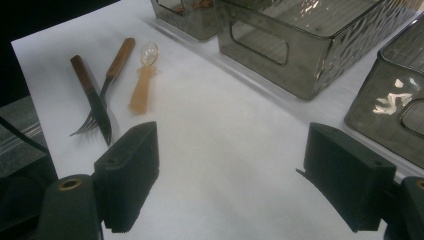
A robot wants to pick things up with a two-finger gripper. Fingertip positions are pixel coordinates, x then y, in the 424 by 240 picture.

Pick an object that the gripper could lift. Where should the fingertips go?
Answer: [[133, 89], [154, 87]]

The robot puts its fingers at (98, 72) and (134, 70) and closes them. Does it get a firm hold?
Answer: Yes

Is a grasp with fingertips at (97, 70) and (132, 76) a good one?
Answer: Yes

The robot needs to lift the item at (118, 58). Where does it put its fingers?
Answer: [[108, 61], [133, 60]]

